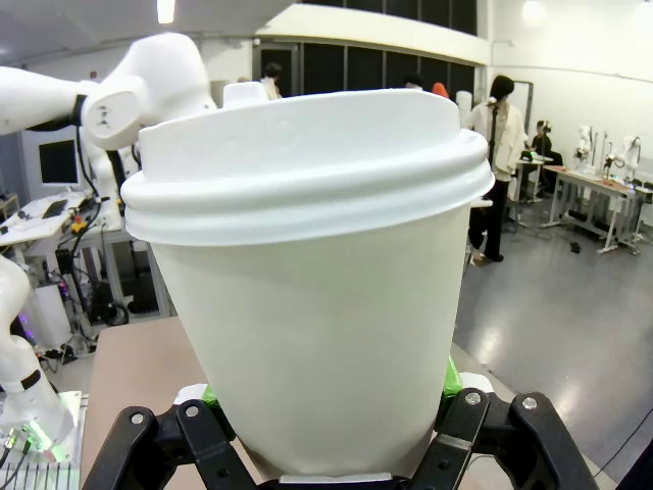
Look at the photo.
<question>What depth would a depth sensor at the camera report for the point at (569, 46)?</question>
<answer>About 476cm</answer>
<question>If you stretched a string from the point at (441, 60) straight to the point at (163, 316), how long would it be?</question>
<answer>About 693cm</answer>
<question>Can you tell if the point at (162, 290) is more than 300cm away from the camera? Yes or no?</question>
<answer>No</answer>
<question>I'm wondering how far the point at (162, 290) is from the point at (569, 46).</question>
<answer>About 703cm</answer>
<question>How far from the camera would you say the point at (441, 60) is?</question>
<answer>About 650cm</answer>
<question>Report the depth value at the point at (389, 55).</question>
<answer>About 616cm</answer>
<question>does the point at (163, 316) sit further than 400cm away from the lens
Yes or no?</question>
<answer>No</answer>
<question>Looking at this photo, what's the depth of the point at (87, 364)?</question>
<answer>About 183cm</answer>
